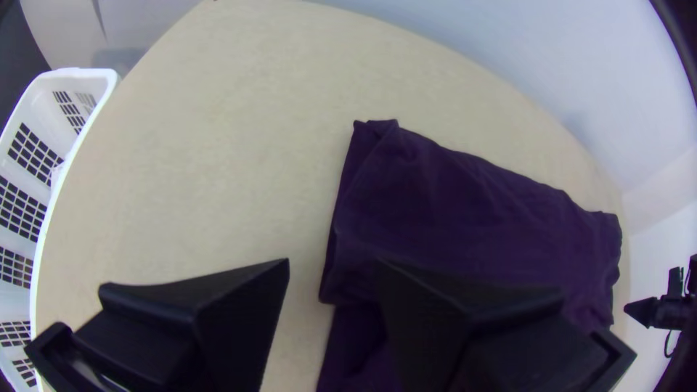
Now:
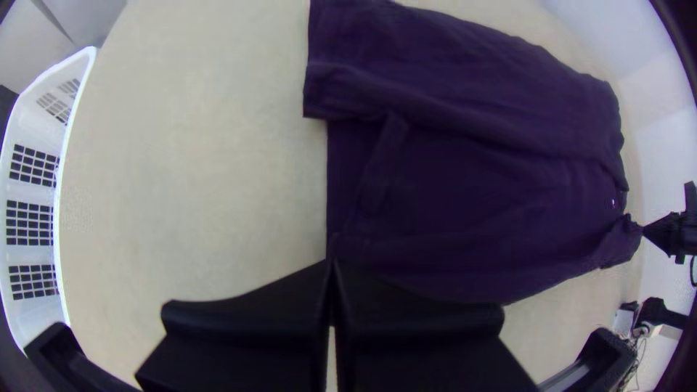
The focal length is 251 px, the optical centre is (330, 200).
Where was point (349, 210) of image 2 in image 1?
[340, 374]
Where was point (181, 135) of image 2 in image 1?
[182, 249]
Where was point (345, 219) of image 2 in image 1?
[335, 381]
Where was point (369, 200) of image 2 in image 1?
[361, 368]
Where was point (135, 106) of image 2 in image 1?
[138, 186]
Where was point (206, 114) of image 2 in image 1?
[213, 237]
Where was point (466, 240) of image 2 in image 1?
out of view
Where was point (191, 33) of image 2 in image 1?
[214, 118]
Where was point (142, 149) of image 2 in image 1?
[139, 243]
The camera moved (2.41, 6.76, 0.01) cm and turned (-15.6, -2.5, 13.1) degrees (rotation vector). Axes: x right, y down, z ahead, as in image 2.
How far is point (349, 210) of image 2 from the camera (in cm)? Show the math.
In image 1: (340, 374)
Lens distortion: too large to triangulate
Depth: about 17.4 cm
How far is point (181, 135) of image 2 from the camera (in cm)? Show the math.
In image 1: (182, 249)
Lens distortion: too large to triangulate
Depth: about 17.2 cm
